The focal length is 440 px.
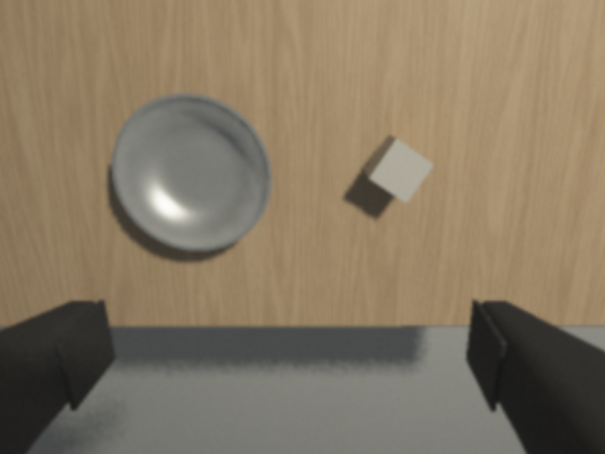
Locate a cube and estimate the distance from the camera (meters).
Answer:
(397, 168), 0.355 meters

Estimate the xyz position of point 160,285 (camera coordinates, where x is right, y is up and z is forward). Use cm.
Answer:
(-13.4, -5.7, 43.1)

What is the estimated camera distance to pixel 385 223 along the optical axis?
407mm

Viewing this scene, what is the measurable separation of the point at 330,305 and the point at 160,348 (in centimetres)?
86.8

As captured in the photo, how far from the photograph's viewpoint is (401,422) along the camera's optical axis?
121.9cm

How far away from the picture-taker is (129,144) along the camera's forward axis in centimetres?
37.1

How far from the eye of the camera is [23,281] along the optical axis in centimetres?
43.4

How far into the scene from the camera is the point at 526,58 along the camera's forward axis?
0.36 metres

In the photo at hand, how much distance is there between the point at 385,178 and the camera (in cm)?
35.7

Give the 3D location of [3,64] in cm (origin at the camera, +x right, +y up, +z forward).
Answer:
(-23.9, 13.0, 37.9)

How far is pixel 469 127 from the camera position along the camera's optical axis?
1.248ft

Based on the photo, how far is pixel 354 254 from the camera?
417 mm

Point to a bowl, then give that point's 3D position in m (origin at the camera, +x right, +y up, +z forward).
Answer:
(191, 172), at (-0.095, 0.046, 0.395)
